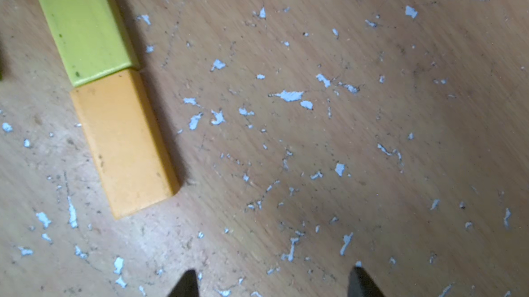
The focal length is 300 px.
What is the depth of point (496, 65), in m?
0.172
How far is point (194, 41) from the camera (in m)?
0.158
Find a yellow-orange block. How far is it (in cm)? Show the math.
Location: (113, 105)
Edges: (102, 78), (148, 205)
Size in pixels = √((148 − 102)² + (205 − 78)²) = 135 px
True size ≈ 5.9 cm
Depth = focal length × true size / size in pixels = 300 × 5.9 / 135 = 13.1 cm
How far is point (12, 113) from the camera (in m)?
0.149
